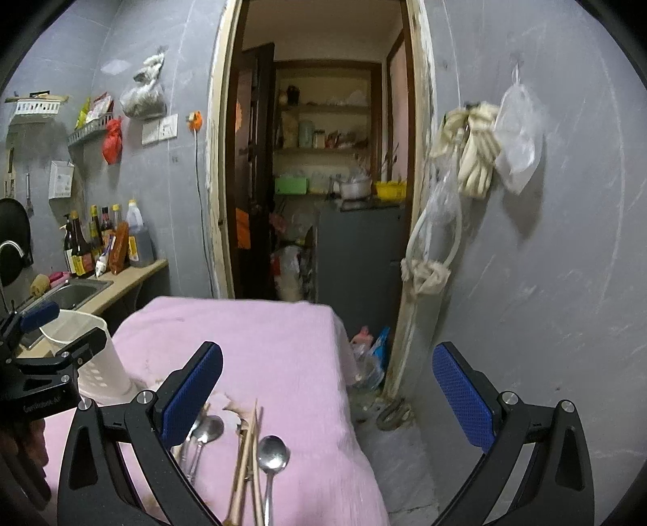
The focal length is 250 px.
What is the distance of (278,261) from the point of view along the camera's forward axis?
1.778 meters

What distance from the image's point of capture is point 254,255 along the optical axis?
1.623m

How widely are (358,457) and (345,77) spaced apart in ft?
7.894

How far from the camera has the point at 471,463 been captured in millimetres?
482

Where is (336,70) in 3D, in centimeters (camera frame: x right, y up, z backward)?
(9.6, 170.8, -157.6)

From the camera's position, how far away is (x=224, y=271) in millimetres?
872

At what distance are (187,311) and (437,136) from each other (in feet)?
2.733

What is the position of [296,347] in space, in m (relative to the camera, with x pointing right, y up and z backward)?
(-0.051, -0.132, -0.430)

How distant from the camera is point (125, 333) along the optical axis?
0.389 m

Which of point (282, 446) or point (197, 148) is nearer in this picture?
point (282, 446)

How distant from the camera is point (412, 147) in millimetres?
778

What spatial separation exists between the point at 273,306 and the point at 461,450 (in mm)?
748

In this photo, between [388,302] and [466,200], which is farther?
[388,302]

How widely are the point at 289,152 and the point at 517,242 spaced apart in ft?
6.212

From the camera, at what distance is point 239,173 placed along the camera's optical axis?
4.704 ft

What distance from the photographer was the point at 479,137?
472 millimetres

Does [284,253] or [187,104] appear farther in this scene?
[284,253]

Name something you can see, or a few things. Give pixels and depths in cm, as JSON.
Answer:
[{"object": "spoon", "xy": [273, 453], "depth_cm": 21.2}, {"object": "doorway", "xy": [323, 162], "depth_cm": 196.6}, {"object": "chopsticks", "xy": [246, 457], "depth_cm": 20.6}]
